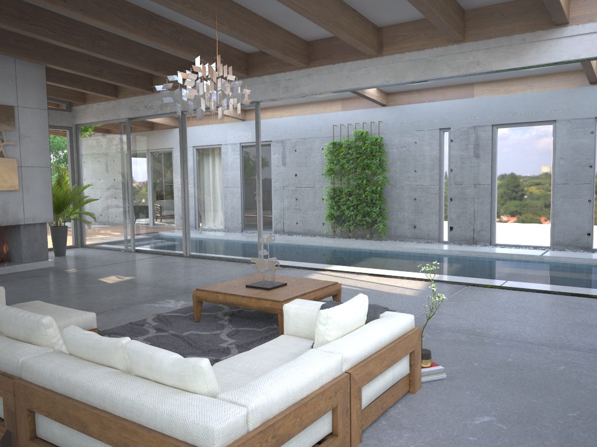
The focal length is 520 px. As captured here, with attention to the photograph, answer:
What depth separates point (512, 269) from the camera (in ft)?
27.3

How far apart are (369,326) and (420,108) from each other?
9072 mm

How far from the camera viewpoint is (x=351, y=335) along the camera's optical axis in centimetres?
294

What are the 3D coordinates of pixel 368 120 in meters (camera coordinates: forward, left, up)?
(12.05, -1.62, 2.41)

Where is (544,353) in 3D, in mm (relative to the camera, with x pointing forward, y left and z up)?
(4116, -1961, -1037)

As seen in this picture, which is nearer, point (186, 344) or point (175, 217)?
point (186, 344)

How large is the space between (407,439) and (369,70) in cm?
563

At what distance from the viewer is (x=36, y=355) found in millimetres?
2709

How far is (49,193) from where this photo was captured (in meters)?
8.84

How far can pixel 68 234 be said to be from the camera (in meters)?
11.5

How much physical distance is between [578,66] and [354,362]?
8972 millimetres

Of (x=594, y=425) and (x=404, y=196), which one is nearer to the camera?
(x=594, y=425)

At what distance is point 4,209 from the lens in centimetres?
824

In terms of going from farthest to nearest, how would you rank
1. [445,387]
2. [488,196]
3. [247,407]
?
1. [488,196]
2. [445,387]
3. [247,407]

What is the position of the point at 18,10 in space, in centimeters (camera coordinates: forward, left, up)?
(657, 355, 271)

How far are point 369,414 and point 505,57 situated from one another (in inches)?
198

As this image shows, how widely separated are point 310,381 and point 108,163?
9648mm

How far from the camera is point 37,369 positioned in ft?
8.32

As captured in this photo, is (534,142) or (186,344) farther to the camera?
(534,142)

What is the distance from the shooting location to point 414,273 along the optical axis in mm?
7714

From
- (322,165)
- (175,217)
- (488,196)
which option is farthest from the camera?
(322,165)

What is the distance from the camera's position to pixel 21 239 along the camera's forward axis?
8.60 meters

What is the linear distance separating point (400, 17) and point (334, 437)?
5791mm
